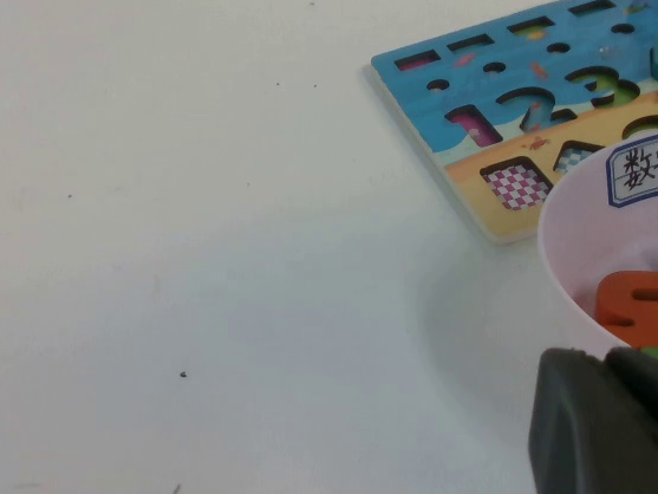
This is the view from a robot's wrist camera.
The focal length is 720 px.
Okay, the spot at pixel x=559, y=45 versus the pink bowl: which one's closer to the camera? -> pink bowl
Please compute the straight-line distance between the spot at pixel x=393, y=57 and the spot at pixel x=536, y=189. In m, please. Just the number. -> 0.161
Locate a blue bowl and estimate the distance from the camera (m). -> No blue bowl in view
